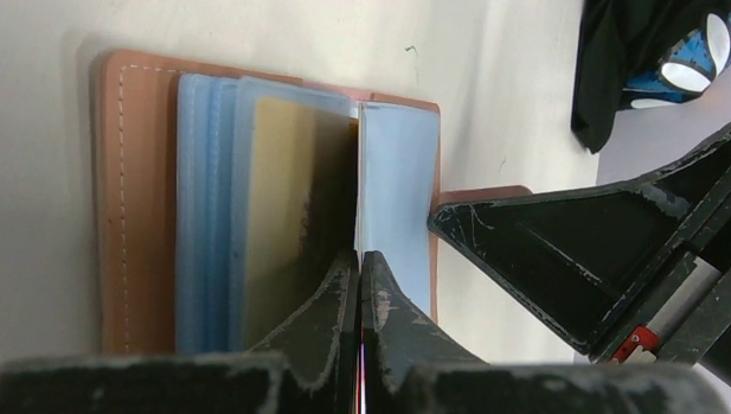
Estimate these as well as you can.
**Quick one: the spot at pixel x=78, y=236 nearer the lens than the spot at pixel x=450, y=115? (Y/N)**
Y

**Which is the far one, the spot at pixel x=406, y=179 or the spot at pixel x=552, y=103?**
spot at pixel x=552, y=103

**What depth does the camera see the spot at pixel x=404, y=265 at? I need it in centimeters.**
20.3

**Estimate, in the real 3D scene, the distance from the spot at pixel x=78, y=236 to the spot at pixel x=376, y=155. I need it in centimeters.**
10.2

**Taking depth into account, what's the distance between the spot at pixel x=450, y=115 and the spot at pixel x=406, y=179? I need it in centimeters.**
6.4

**Depth of the spot at pixel x=155, y=324 from the viewer? I need it in centimeters.**
11.1

**the depth at the spot at pixel x=376, y=155? I need it in centimeters.**
18.0

